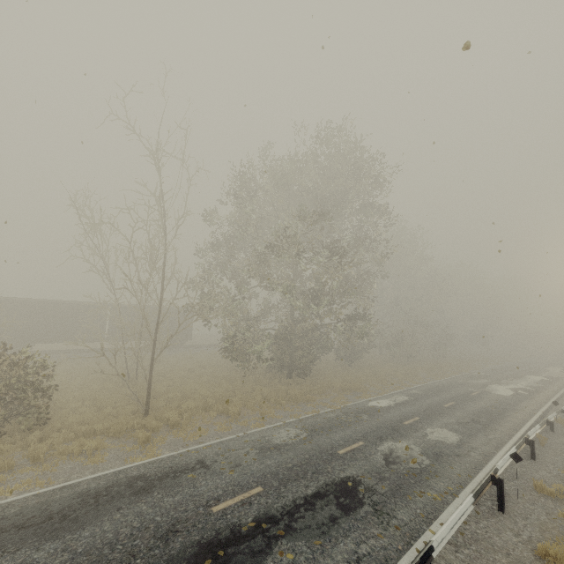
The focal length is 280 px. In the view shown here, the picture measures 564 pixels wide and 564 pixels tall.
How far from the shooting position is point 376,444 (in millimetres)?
11195

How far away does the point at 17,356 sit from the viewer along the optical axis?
1097 cm

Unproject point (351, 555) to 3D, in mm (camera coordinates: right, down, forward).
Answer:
(1466, 5799, 5977)

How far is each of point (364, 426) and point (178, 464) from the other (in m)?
8.24

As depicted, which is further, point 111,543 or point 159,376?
point 159,376

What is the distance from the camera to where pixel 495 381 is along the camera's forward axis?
25.4 metres

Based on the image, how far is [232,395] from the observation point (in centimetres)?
1756

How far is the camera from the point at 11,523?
6355 millimetres

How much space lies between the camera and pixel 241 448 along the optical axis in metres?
10.4

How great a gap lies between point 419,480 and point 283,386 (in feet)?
36.4

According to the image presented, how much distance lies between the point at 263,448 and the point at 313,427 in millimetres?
3097

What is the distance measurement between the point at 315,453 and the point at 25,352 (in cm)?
1215

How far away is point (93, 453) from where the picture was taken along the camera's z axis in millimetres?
9984

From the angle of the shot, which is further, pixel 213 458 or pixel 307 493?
pixel 213 458

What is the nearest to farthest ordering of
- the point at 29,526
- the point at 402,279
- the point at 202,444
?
1. the point at 29,526
2. the point at 202,444
3. the point at 402,279

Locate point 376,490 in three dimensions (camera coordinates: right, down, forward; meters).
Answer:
(2.77, 6.10, 8.25)

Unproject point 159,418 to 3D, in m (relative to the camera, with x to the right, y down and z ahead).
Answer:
(-5.88, 6.56, 13.59)

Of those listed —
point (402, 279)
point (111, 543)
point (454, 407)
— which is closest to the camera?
point (111, 543)

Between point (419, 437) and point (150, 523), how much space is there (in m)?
10.6

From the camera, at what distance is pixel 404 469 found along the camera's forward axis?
9.51 m

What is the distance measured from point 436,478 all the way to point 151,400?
13895 millimetres
